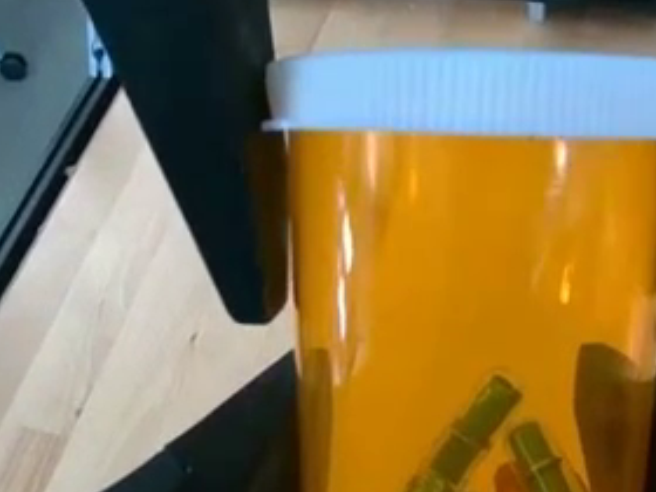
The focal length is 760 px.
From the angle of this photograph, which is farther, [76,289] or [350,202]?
[76,289]

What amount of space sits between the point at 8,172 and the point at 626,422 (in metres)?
1.788

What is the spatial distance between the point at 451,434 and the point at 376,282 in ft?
0.054

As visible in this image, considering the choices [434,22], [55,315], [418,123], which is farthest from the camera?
[434,22]

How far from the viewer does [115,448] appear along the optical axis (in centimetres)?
42.4

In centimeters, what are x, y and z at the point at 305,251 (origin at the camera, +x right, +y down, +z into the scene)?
(-0.2, 0.1, 7.9)

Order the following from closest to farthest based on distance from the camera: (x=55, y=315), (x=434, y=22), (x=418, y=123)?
(x=418, y=123)
(x=55, y=315)
(x=434, y=22)

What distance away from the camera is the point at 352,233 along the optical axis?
72 millimetres

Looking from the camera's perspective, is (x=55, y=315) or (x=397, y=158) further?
(x=55, y=315)

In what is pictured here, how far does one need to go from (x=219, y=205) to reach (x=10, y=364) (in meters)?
0.441

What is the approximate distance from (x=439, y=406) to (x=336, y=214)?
21mm

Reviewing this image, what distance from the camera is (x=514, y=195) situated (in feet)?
0.218

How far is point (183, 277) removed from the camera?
475 mm

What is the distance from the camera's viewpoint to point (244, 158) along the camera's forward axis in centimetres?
7.5

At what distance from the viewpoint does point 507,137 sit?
0.065 m

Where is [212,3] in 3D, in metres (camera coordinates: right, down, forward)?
(-0.010, -0.022, 0.069)

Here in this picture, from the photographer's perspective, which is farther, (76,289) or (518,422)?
(76,289)

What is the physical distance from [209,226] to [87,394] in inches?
15.74

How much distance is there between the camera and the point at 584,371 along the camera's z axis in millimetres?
70

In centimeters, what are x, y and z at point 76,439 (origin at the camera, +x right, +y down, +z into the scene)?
(-14.0, 10.8, 43.3)

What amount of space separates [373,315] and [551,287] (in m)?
0.017

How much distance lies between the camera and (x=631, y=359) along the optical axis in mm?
72

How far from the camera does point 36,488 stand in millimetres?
422
